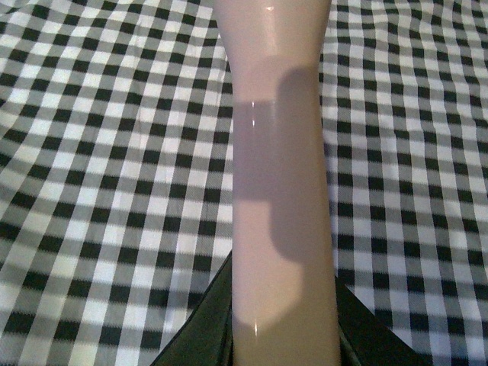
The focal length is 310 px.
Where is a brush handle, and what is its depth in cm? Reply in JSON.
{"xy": [280, 175], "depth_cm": 7.4}
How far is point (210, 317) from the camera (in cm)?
7.2
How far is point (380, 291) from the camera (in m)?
0.171
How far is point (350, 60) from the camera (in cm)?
23.4
